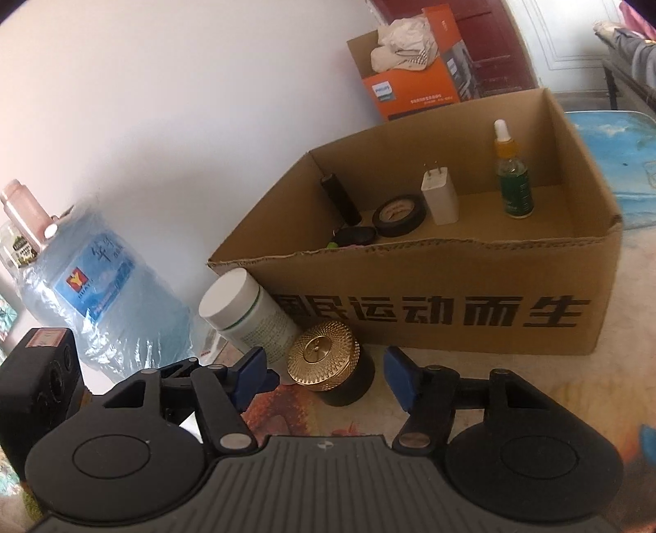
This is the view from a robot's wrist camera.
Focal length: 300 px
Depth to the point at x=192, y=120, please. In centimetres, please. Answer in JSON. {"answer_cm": 77.6}
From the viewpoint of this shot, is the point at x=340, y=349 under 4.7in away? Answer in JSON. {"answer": false}
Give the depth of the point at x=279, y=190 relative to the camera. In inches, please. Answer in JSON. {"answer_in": 13.3}
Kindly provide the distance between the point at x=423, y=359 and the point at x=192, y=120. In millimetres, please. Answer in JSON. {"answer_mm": 913}
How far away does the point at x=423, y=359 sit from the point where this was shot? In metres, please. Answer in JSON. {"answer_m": 0.215}
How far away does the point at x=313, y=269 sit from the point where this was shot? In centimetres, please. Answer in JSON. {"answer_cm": 19.3}
